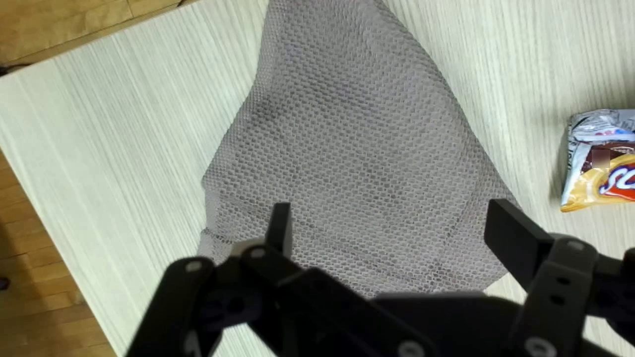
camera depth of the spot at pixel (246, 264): 11.1 cm
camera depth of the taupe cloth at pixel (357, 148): 31.8 cm
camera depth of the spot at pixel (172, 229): 37.2 cm
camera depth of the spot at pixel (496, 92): 30.5 cm
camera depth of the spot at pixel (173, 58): 32.2 cm
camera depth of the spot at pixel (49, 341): 133.6 cm
